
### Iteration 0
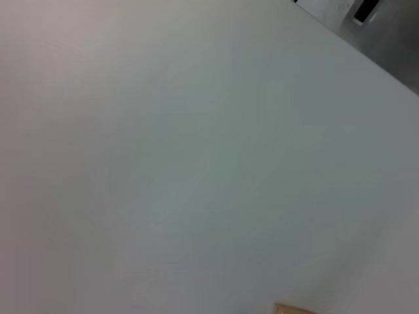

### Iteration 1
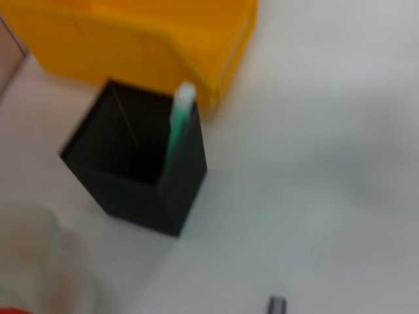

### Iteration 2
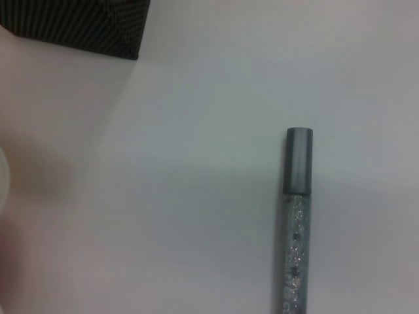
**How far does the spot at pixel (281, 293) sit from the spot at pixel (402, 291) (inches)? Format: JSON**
{"estimate_in": 2.4}

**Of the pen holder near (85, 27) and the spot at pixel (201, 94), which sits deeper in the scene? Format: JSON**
{"estimate": "spot at pixel (201, 94)"}

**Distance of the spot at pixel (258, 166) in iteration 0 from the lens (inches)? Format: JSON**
{"estimate_in": 8.6}

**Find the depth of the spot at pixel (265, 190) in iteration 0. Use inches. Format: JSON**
{"estimate_in": 8.5}

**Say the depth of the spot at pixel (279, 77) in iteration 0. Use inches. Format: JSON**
{"estimate_in": 8.9}

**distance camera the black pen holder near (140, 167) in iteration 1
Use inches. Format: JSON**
{"estimate_in": 14.3}

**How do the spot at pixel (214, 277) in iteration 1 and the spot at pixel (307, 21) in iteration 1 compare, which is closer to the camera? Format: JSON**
{"estimate": "spot at pixel (214, 277) in iteration 1"}

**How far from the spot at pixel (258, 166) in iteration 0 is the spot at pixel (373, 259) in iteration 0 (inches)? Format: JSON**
{"estimate_in": 3.0}

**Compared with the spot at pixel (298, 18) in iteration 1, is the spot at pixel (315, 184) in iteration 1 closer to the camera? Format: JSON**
{"estimate": true}

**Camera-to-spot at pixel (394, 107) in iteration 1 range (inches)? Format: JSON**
{"estimate_in": 14.9}

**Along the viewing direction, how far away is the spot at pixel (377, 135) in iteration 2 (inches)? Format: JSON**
{"estimate_in": 8.2}

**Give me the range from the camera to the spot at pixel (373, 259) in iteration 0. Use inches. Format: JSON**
{"estimate_in": 8.2}

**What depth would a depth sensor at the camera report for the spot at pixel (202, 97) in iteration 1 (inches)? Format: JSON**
{"estimate_in": 14.2}

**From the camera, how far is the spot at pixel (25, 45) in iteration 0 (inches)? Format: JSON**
{"estimate_in": 9.1}

